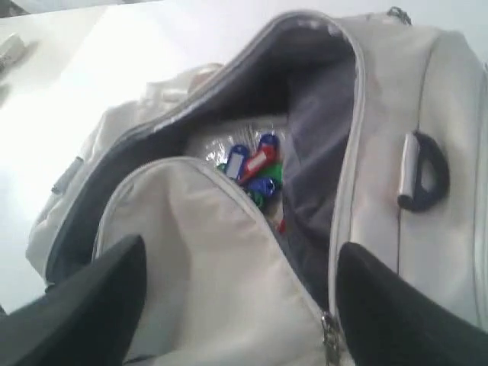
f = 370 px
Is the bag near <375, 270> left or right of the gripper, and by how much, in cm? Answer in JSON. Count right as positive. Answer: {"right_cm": 3.4}
